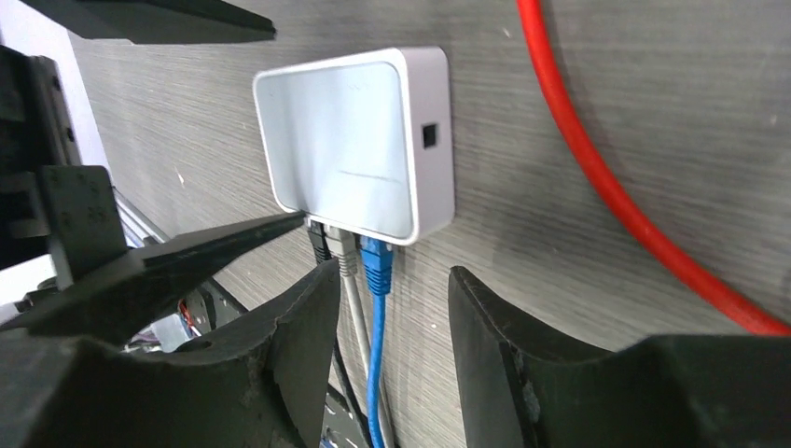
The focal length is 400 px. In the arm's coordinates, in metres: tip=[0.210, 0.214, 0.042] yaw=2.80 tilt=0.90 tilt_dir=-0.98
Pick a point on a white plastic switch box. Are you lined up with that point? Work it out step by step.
White plastic switch box: pixel (355, 109)
Going straight down, the gripper lands at: (444, 245)
Error right in the picture ≈ -0.024 m
Error up in the picture ≈ 0.055 m
Picture right, in the arm's axes = (cos(yaw), sin(yaw)) = (cos(2.80), sin(2.80)) = (-0.942, 0.335)
Picture up, in the arm's axes = (-sin(yaw), cos(yaw)) = (-0.335, -0.942)
Move = error right · picture right + error up · picture up = -0.024 · (-0.942, 0.335) + 0.055 · (-0.335, -0.942) = (0.004, -0.060) m
Goal = tip + move = (0.210, 0.214) + (0.004, -0.060) = (0.214, 0.154) m
Length of the move = √(0.004² + (-0.060)²) = 0.060 m
Lined up (within 0.02 m)? 0.060 ≥ 0.02, so no
